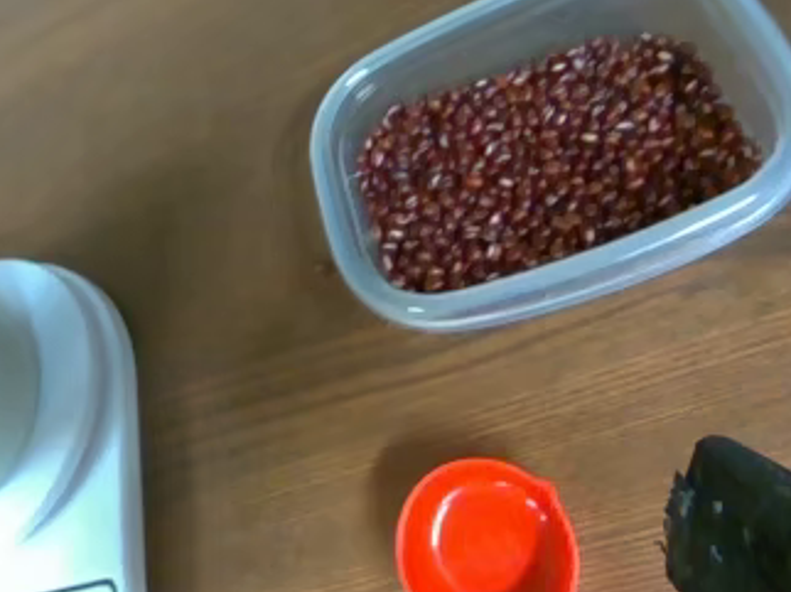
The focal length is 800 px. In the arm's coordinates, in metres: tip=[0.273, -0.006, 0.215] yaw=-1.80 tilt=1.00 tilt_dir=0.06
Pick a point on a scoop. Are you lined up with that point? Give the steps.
Scoop: pixel (487, 541)
Spot straight below the gripper: (563, 571)
Offset right in the image ~ -0.026 m
Offset up in the image ~ 0.010 m
Image right, in the arm's axes = (cos(yaw), sin(yaw)) = (cos(-1.80), sin(-1.80)) = (-0.227, -0.974)
Image up, in the arm's axes = (-sin(yaw), cos(yaw)) = (0.974, -0.227)
Move = offset right * image right + offset up * image up = -0.026 * (-0.227, -0.974) + 0.010 * (0.974, -0.227) = (0.016, 0.023) m
Goal = tip + move = (0.273, -0.006) + (0.016, 0.023) = (0.289, 0.017) m
Length of the move = sqrt(0.016**2 + 0.023**2) = 0.028 m
Lined up (within 0.02 m)? 0.028 >= 0.02, so no
